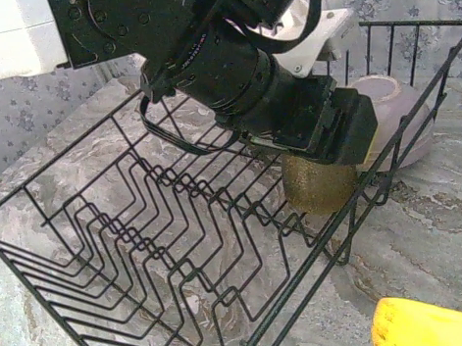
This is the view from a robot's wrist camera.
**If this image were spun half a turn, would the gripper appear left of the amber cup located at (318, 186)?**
No.

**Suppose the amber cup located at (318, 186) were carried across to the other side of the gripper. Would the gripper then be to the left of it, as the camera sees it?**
No.

